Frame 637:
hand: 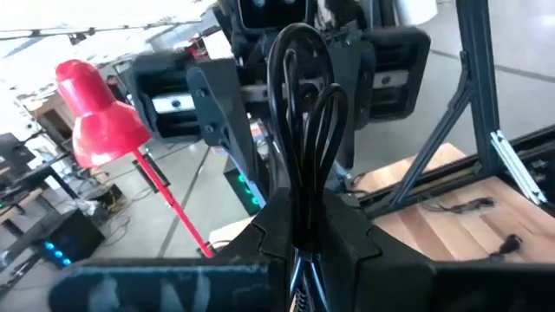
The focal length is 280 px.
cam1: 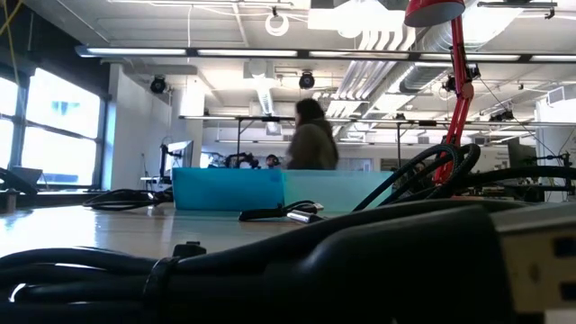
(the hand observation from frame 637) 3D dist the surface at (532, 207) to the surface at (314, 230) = 26 in
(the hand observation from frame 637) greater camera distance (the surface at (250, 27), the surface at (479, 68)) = the surface at (479, 68)
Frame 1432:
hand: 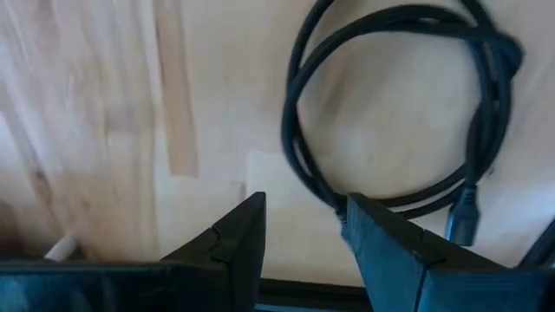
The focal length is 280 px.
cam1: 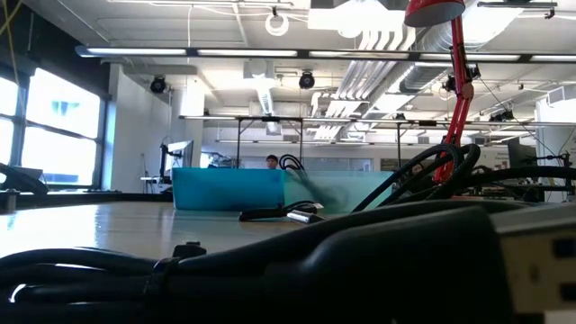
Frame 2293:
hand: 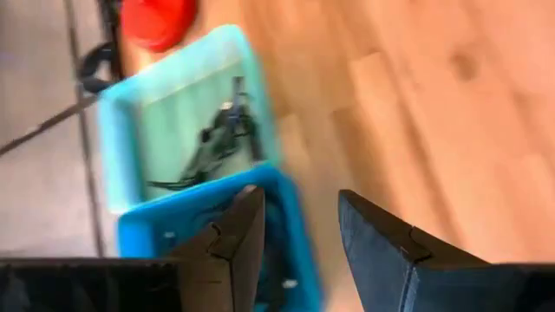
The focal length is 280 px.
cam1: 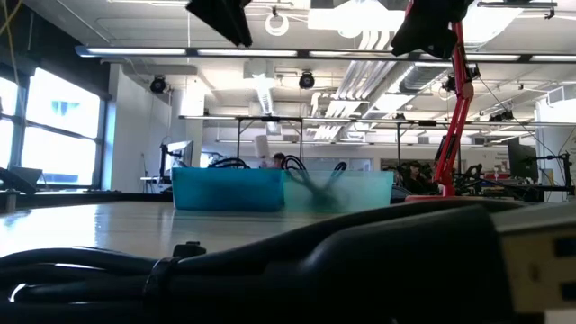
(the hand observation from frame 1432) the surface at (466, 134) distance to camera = 6 in
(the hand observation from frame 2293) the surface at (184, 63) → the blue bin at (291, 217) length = 11 in
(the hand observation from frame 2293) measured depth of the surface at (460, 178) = 12 in
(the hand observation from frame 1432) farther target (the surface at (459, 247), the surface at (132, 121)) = the surface at (132, 121)
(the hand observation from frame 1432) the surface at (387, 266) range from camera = 3 in
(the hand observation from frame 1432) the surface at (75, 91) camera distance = 6 in
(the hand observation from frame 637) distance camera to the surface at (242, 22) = 7 in
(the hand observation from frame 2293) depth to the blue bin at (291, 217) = 12 in
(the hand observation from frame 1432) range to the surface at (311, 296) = 8 in
